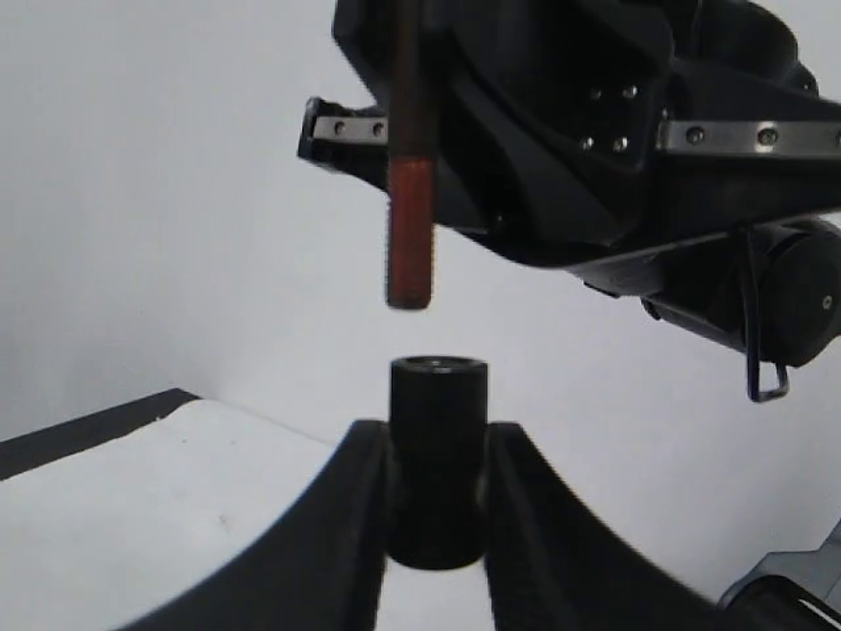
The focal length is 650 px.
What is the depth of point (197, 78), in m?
0.751
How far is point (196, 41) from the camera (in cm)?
74.1
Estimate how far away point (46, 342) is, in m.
0.926
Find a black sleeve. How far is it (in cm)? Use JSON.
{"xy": [439, 433], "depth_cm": 10.6}
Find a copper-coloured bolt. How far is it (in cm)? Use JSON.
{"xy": [409, 197], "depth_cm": 11.8}
